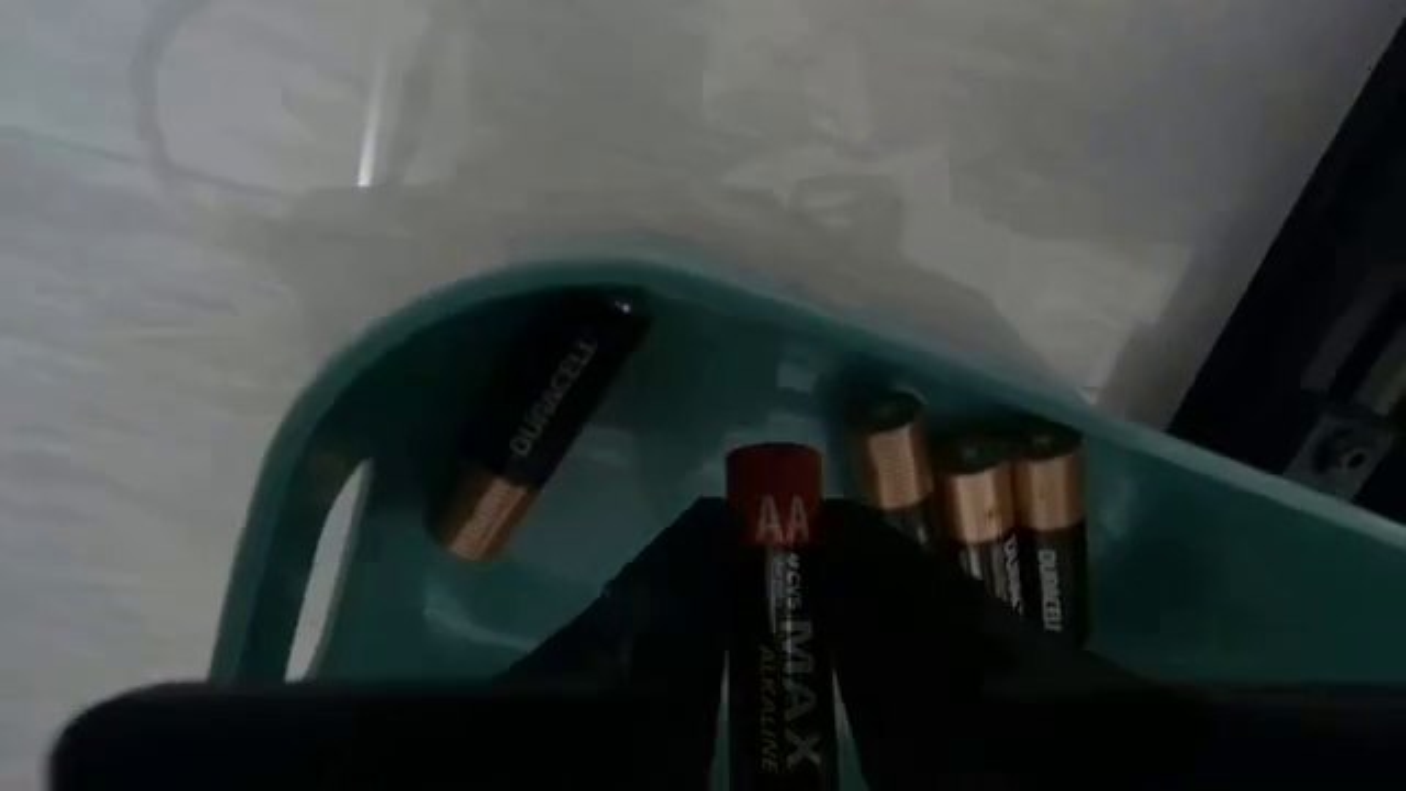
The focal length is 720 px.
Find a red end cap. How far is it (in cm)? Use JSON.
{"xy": [774, 471], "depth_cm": 9.4}
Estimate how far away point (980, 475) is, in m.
0.126
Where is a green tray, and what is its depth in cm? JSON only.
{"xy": [1297, 622], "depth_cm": 11.6}
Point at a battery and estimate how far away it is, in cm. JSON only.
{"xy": [1051, 458], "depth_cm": 12.6}
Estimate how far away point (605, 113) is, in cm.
10.7
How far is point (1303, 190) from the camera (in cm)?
12.4
